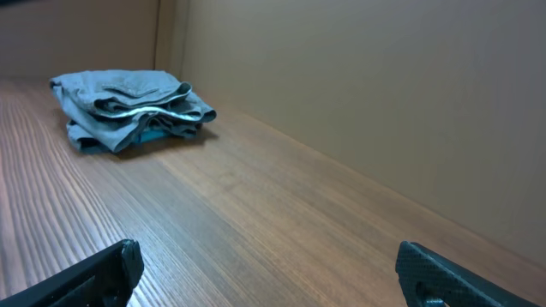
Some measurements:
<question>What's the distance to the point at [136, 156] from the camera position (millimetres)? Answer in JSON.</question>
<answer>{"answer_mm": 499}</answer>
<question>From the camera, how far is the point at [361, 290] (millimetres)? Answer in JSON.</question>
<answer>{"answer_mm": 342}</answer>
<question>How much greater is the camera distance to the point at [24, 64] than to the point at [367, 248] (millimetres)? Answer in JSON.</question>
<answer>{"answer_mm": 282}</answer>
